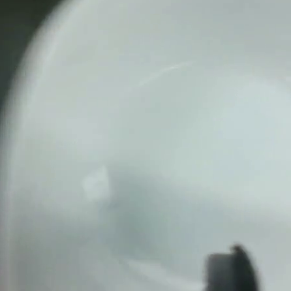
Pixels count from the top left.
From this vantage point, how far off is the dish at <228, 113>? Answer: 0.194 meters
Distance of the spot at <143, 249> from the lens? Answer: 0.195 meters
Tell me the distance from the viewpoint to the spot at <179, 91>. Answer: 0.191 meters
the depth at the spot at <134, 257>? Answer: 0.194 meters
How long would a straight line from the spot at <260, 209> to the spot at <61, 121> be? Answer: 0.073 meters
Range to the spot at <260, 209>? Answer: 0.197 meters
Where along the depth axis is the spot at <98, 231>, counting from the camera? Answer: 0.191 meters
